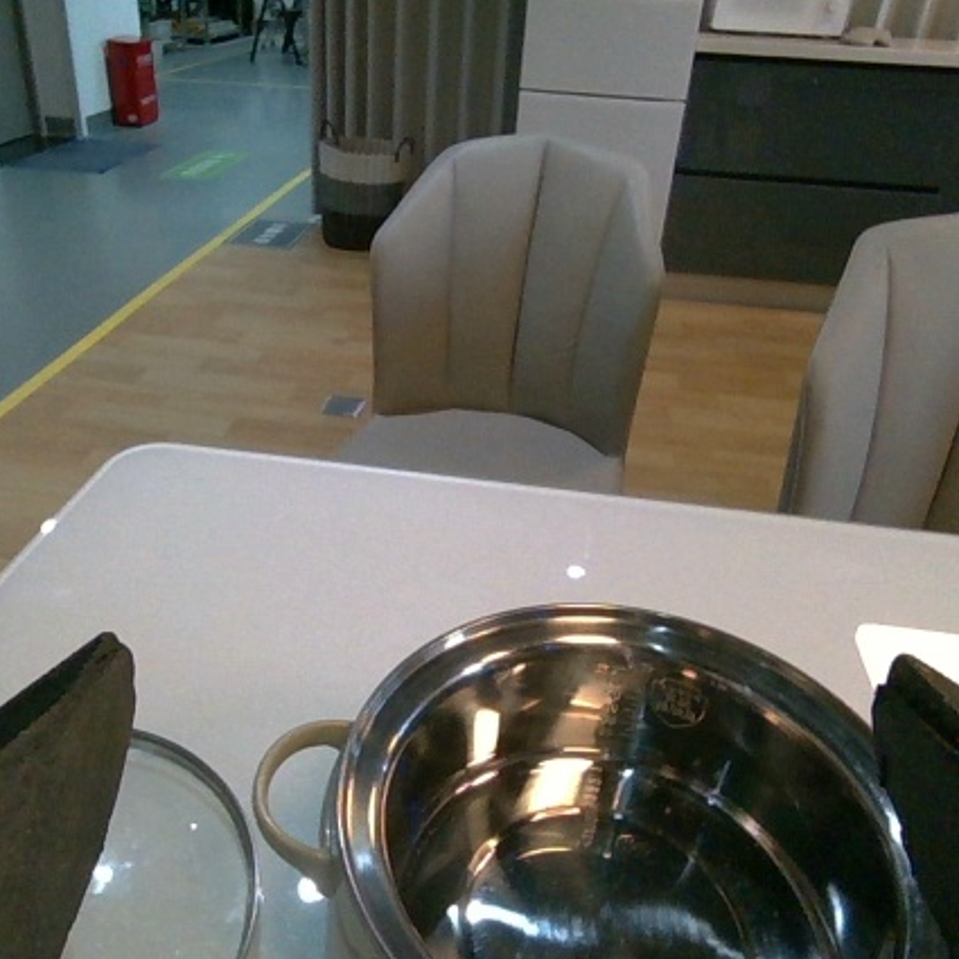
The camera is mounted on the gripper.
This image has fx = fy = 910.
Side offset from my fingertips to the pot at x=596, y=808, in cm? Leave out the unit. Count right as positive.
8.3
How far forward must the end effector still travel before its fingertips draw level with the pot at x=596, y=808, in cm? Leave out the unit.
23.7
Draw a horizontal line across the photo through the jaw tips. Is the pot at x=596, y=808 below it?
yes
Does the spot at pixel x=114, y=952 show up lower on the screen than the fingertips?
yes
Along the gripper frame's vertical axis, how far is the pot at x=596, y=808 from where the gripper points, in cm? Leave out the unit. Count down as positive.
30.3
